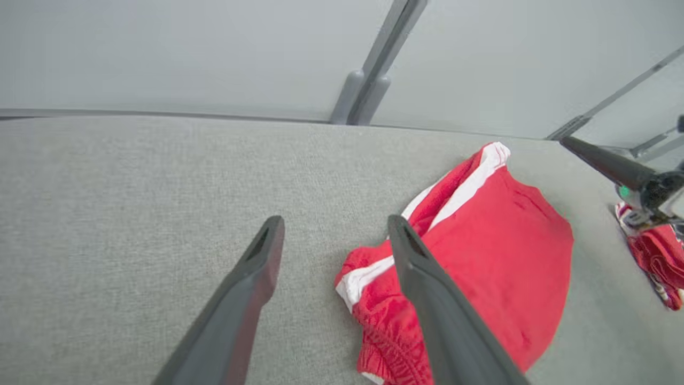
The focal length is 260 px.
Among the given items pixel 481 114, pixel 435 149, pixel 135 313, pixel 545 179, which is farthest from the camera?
pixel 481 114

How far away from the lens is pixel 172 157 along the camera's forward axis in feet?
0.647

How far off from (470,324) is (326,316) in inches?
5.62

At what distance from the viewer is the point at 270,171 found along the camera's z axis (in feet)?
0.729

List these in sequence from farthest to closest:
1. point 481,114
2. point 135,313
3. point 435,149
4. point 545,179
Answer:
point 481,114 > point 545,179 > point 435,149 > point 135,313

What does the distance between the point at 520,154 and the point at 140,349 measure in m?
0.493

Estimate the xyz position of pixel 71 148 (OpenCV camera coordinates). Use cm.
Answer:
(-18.8, -3.8, 17.4)

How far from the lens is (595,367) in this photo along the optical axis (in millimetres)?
231

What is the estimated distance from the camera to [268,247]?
0.293ft

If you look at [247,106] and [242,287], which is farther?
[247,106]

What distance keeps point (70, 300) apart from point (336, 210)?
17.9 cm

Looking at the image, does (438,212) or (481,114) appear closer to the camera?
(438,212)

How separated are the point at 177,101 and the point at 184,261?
1.029ft

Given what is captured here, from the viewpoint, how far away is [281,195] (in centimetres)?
21.5

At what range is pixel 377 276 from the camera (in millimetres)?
193

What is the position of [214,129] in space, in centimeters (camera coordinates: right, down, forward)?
(-10.9, -6.3, 22.3)

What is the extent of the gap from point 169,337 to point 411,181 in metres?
0.243

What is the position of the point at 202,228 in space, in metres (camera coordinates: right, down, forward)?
(-0.096, 0.018, 0.181)

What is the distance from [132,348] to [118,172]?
0.116 meters

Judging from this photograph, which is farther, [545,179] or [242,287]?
[545,179]

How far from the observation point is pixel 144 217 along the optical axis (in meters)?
0.171

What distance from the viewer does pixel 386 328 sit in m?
0.177

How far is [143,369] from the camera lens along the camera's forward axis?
0.450 feet
